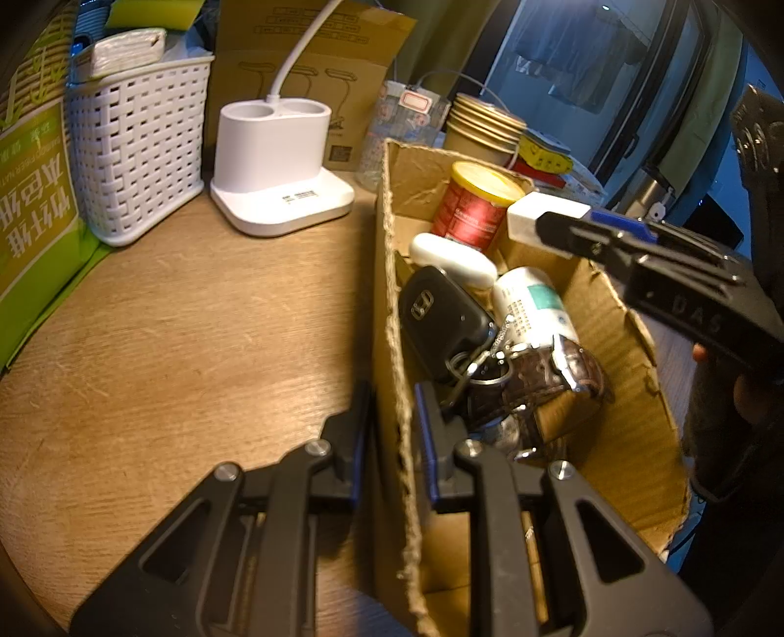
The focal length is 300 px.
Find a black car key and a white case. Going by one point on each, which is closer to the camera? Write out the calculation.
Black car key: pixel (441, 319), depth ≈ 13.2 cm
White case: pixel (453, 259), depth ≈ 16.6 cm
Comparison: 13.2 < 16.6
Answer: black car key
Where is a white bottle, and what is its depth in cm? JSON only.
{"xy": [533, 304], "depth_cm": 14.7}
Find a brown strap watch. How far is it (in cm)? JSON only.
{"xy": [548, 377], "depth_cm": 9.3}
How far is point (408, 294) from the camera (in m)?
0.152
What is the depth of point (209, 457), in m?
0.096
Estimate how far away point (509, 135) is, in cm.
21.7
